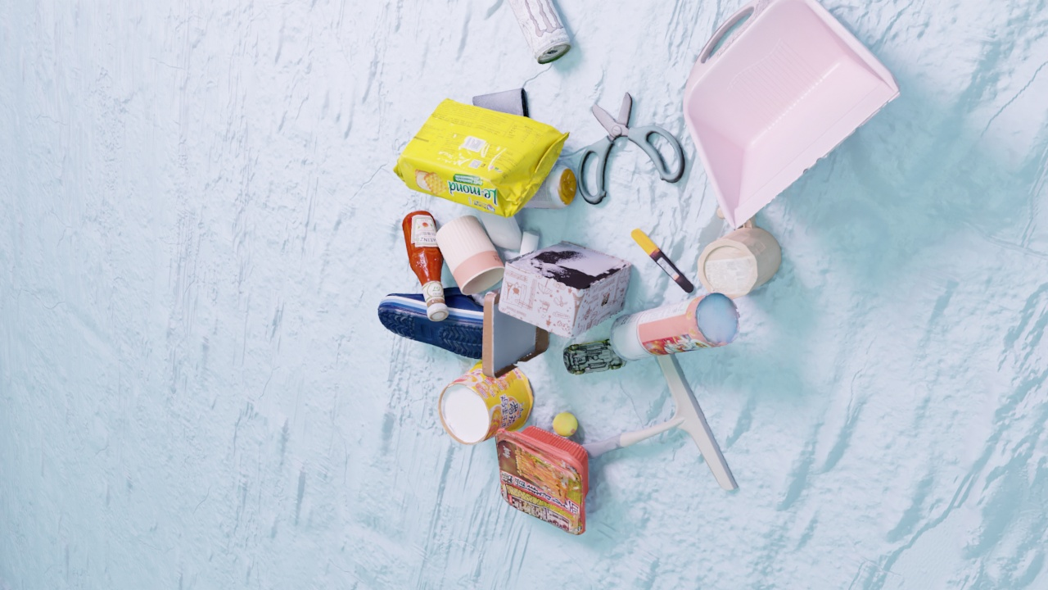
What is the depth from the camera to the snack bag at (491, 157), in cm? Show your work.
Opposite edges: (414, 136), (548, 175)
Actual span parallel to the image plane ≈ 20.9 cm
Apparent span = √((548 - 414)² + (175 - 136)²) = 140 px
Focal length ≈ 750 px
Distance from the camera = focal length × actual span / apparent span = 750 × 20.9 / 140 = 112.0 cm
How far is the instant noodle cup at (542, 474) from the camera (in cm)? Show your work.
Opposite edges: (497, 434), (583, 532)
Actual span parallel to the image plane ≈ 21.4 cm
Apparent span = √((583 - 497)² + (532 - 434)²) = 130 px
Distance from the camera = focal length × actual span / apparent span = 750 × 21.4 / 130 = 123.5 cm
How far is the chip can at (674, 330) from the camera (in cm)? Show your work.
Opposite edges: (610, 338), (739, 316)
Actual span parallel to the image plane ≈ 17.7 cm
Apparent span = √((739 - 610)² + (338 - 316)²) = 131 px
Distance from the camera = focal length × actual span / apparent span = 750 × 17.7 / 131 = 101.3 cm
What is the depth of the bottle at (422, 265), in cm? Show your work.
Opposite edges: (415, 211), (437, 321)
Actual span parallel to the image plane ≈ 18.8 cm
Apparent span = √((437 - 415)² + (321 - 211)²) = 112 px
Distance from the camera = focal length × actual span / apparent span = 750 × 18.8 / 112 = 125.9 cm
